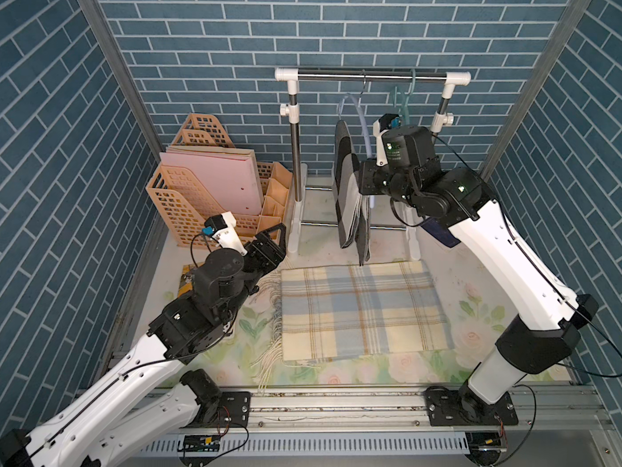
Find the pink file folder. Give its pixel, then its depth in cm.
(232, 184), 92.3 cm
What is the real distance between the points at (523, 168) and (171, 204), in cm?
106.8
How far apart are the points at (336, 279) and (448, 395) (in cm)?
38.7
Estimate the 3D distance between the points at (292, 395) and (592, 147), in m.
0.931
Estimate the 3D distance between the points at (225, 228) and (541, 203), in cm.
90.1
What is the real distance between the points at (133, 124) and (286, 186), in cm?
52.0
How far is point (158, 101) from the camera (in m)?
1.028
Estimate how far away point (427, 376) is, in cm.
80.4
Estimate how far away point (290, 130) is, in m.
0.873
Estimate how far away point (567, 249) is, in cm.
86.1
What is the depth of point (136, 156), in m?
1.041
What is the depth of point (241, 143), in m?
1.134
